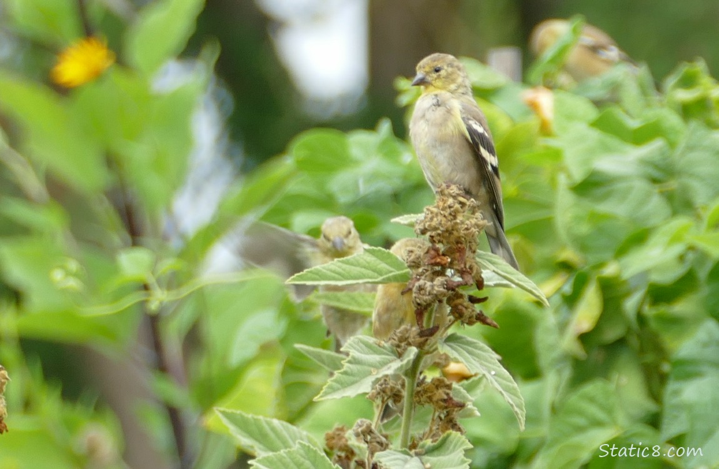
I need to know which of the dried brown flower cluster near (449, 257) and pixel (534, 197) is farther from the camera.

Pixel (534, 197)

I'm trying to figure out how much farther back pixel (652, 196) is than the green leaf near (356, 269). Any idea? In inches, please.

About 8.1 in

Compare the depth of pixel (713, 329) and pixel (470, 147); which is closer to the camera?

Pixel (713, 329)

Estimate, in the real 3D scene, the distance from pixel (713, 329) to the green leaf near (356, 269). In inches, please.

About 10.2 in

